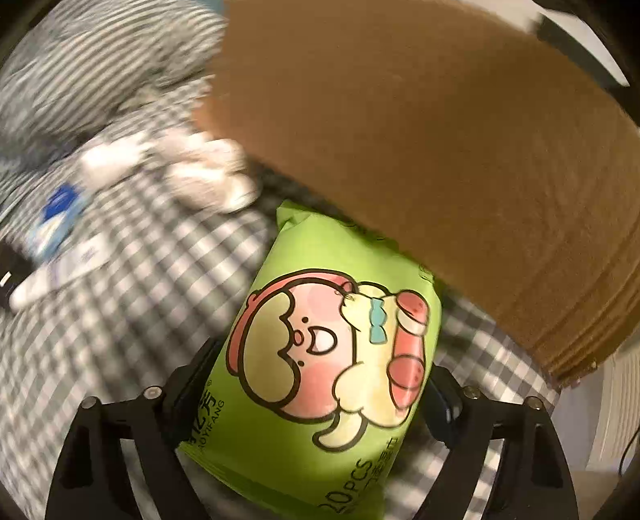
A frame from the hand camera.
Relative to the point at (352, 448), the point at (245, 150) is further back by 0.087m.
From the look of it, the point at (141, 216) is 0.153m from the camera.
Relative to the camera, the point at (297, 396) sits at a depth of 0.071m.
From the lens, the point at (184, 92) is about 0.258m away.
Of the point at (346, 273) and the green wipes pack seen at (321, 362), the shallower in depth is the green wipes pack seen at (321, 362).
